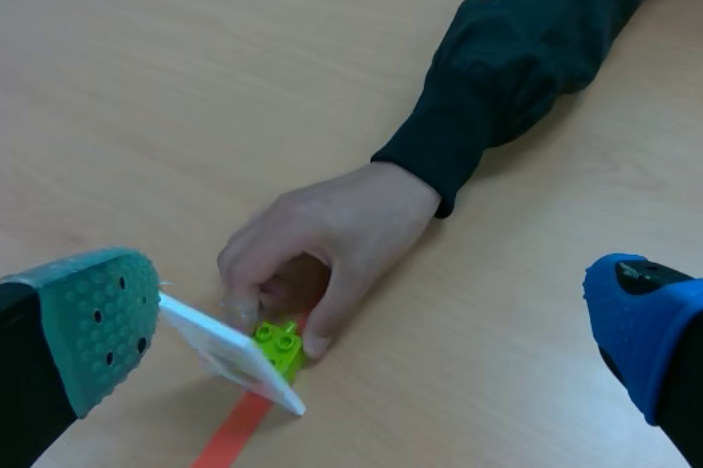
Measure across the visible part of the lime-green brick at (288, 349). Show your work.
Actual span ≈ 3.5 cm
Opposite edges: (267, 322), (301, 366)
Span in the image = √((301 − 267)² + (366 − 322)²) = 56 px
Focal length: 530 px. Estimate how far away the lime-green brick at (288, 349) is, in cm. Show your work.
Depth = focal length × actual span / span in the image = 530 × 3.5 / 56 = 33.1 cm
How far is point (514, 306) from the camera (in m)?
0.343
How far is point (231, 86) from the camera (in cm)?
48.3
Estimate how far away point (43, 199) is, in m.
0.431
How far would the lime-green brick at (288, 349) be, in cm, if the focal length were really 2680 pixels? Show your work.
Depth = focal length × actual span / span in the image = 2680 × 3.5 / 56 = 167.5 cm
